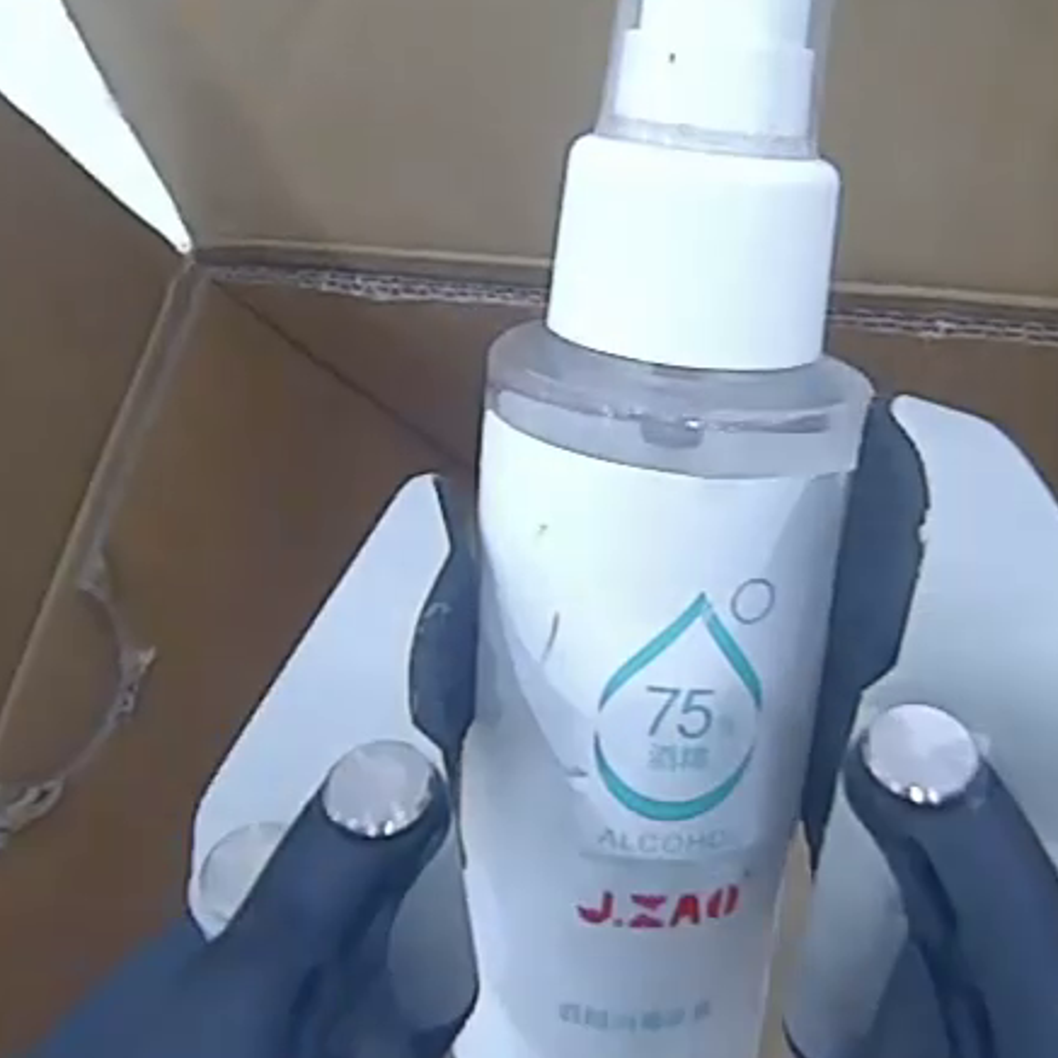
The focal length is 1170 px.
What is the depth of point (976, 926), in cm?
7.7
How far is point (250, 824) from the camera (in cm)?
8.9
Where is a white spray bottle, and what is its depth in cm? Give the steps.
Location: (667, 446)
Edge pixels: (479, 461), (840, 523)
Span in the image = sqrt((840 - 479)**2 + (523 - 461)**2) = 366 px
Real span ~ 3.6 cm
Distance = focal length * real span / span in the image = 1170 * 3.6 / 366 = 11.5 cm
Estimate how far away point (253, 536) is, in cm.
30.6
